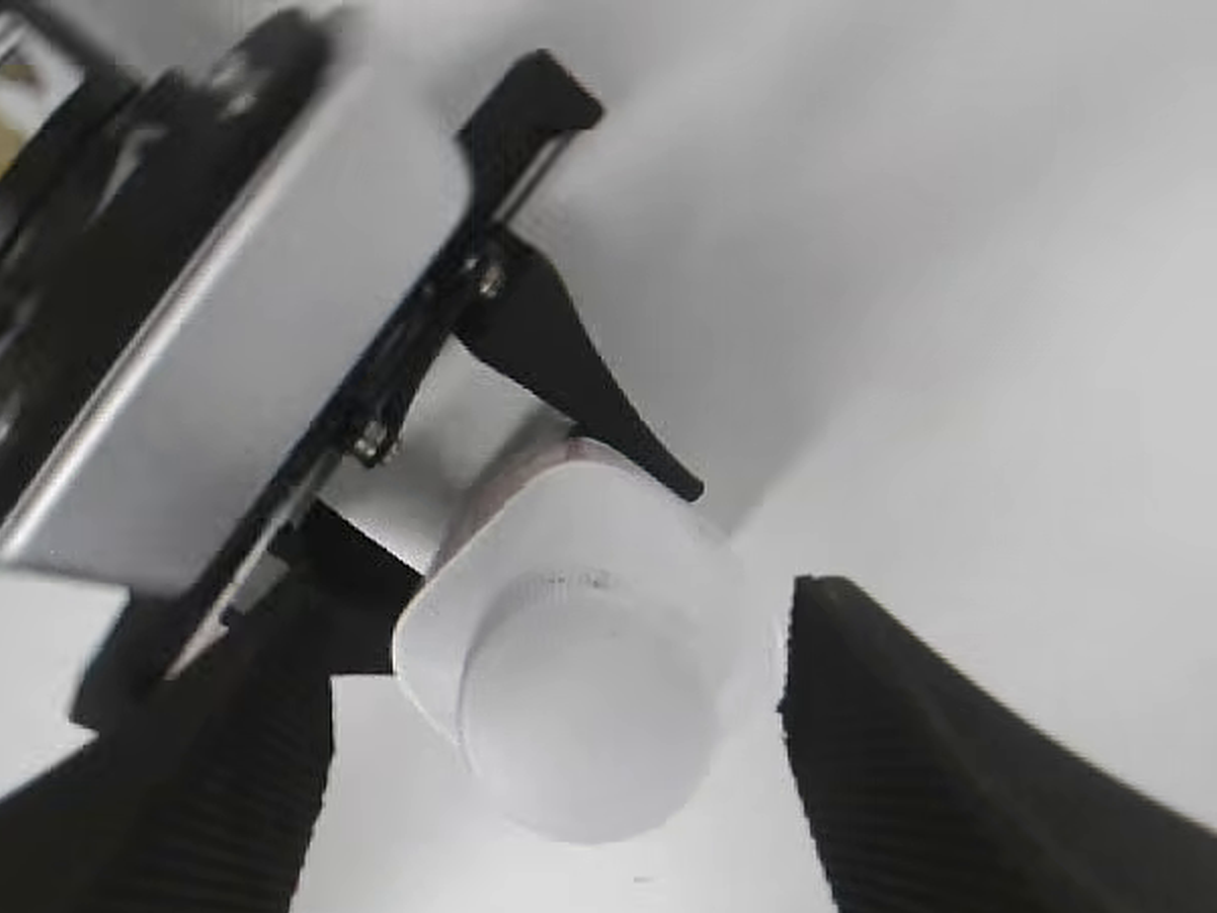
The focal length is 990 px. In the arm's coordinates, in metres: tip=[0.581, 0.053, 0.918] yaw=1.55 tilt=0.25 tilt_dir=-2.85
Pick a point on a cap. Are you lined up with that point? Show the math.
Cap: at (580, 719)
Spot straight below the gripper: (571, 606)
Gap right in the picture ~ 0.001 m
Gap up in the picture ~ -0.015 m
Picture right, in the arm's axes = (cos(yaw), sin(yaw)) = (cos(1.55), sin(1.55)) = (0.021, 1.000)
Picture up, in the arm's axes = (-sin(yaw), cos(yaw)) = (-1.000, 0.021)
Move = gap right * picture right + gap up * picture up = 0.001 * (0.021, 1.000) + (-0.015) * (-1.000, 0.021) = (0.015, 0.001) m
Goal = tip + move = (0.581, 0.053) + (0.015, 0.001) = (0.596, 0.054) m
Length of the move = sqrt(0.015**2 + 0.001**2) = 0.015 m
Lined up (within 0.02 m)? 0.015 < 0.02, so yes
